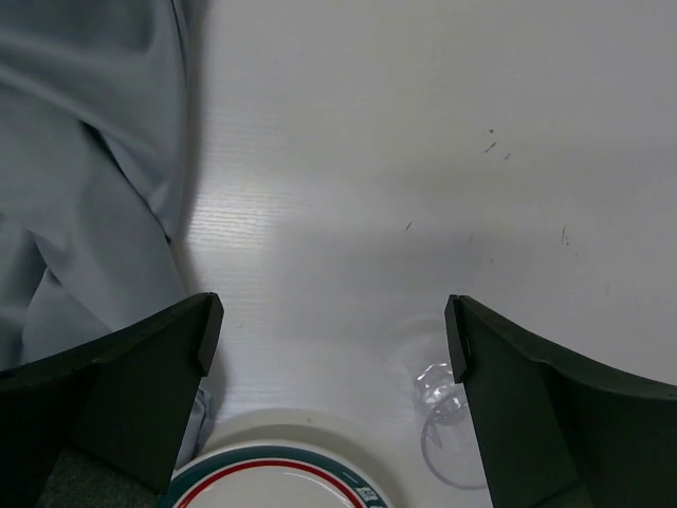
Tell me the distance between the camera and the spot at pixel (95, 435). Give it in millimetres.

82

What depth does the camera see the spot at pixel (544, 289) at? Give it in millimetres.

309

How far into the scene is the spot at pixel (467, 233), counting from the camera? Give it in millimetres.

302

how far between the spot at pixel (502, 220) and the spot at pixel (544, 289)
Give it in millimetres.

61

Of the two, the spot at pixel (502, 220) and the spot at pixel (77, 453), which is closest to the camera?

spot at pixel (77, 453)

